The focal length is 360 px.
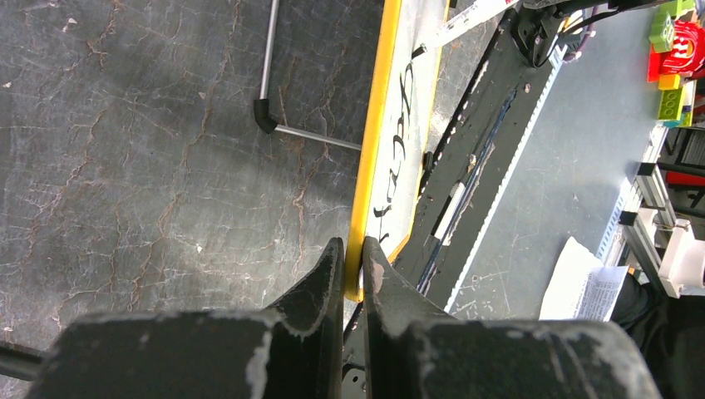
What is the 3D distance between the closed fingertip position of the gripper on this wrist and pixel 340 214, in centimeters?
17.1

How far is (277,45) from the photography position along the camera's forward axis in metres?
0.265

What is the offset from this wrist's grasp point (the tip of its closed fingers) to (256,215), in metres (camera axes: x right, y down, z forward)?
(-0.076, -0.007, 0.126)

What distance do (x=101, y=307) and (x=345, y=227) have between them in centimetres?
18.6

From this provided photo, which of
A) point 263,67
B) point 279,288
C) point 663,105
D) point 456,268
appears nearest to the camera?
point 263,67

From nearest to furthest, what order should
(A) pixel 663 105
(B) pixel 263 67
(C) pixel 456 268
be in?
(B) pixel 263 67 < (C) pixel 456 268 < (A) pixel 663 105

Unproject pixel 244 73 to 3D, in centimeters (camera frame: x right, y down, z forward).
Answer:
(-8.1, -9.0, 25.4)

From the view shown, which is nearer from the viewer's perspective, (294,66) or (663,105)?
(294,66)

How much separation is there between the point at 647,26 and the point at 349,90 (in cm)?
66.7

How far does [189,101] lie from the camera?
23.7 centimetres

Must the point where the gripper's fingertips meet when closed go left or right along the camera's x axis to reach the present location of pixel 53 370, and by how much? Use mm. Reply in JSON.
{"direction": "left", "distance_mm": 26}

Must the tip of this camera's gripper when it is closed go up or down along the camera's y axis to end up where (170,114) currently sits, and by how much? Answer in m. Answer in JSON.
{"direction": "up", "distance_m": 0.075}

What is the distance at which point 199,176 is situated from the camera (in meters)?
0.248

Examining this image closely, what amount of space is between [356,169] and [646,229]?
2.348 feet

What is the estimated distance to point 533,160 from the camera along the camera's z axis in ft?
1.599

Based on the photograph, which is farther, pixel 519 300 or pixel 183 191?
pixel 519 300

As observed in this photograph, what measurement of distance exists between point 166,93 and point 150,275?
12.0 centimetres

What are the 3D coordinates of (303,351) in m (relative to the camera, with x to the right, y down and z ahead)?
(-0.007, 0.020, 0.047)

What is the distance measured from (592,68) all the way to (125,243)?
645 mm

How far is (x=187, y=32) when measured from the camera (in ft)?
0.755

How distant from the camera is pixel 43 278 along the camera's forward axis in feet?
0.677

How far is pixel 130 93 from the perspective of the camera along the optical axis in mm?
217

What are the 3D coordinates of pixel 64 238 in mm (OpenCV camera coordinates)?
(-172, 22, 209)

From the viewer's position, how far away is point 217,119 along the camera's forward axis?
24.8 cm

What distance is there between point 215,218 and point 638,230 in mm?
797

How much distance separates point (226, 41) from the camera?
0.245m
